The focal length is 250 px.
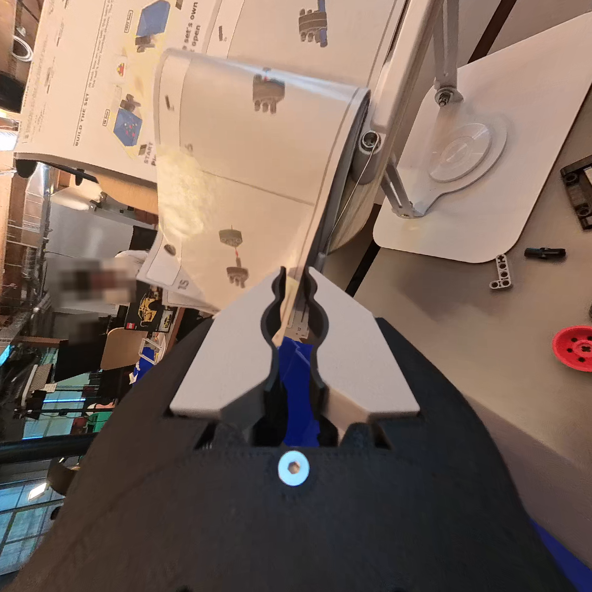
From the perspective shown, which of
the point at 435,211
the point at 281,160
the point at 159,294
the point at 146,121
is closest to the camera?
the point at 281,160

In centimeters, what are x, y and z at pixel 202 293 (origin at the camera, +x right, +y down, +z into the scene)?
(-7.7, -0.2, 20.3)

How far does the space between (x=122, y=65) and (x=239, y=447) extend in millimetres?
285

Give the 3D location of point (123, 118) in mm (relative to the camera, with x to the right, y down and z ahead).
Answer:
(-136, -140, 195)

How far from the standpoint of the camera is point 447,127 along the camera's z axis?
0.29 m

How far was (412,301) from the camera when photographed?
0.964 feet

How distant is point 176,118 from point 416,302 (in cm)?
27.9

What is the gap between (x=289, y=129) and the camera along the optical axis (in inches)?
5.41

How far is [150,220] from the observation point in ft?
11.34

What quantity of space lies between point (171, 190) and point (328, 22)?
145 millimetres

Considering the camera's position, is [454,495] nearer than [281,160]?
Yes

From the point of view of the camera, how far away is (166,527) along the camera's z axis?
0.137 ft

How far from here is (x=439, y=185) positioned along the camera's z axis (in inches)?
11.24

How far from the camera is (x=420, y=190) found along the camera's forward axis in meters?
0.31

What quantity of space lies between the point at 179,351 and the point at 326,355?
0.05m

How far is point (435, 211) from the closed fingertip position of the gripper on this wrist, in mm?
227

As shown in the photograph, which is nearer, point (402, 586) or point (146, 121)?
point (402, 586)

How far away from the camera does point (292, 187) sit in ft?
0.48

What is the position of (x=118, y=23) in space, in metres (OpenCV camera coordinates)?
(-0.140, -0.215, 0.196)

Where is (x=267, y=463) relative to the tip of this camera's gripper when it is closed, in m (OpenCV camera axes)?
(-0.006, 0.049, -0.102)

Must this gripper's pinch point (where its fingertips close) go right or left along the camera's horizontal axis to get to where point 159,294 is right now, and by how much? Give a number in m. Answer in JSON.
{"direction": "left", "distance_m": 0.886}

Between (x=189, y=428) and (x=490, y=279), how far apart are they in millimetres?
278

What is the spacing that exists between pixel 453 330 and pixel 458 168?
17.4 centimetres

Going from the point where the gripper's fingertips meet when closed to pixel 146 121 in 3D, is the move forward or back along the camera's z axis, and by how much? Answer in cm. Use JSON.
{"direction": "forward", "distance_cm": 3.8}

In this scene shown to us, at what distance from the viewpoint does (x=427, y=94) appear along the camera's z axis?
0.33m

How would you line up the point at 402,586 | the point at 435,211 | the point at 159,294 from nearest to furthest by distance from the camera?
the point at 402,586
the point at 435,211
the point at 159,294

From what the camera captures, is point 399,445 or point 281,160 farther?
point 281,160
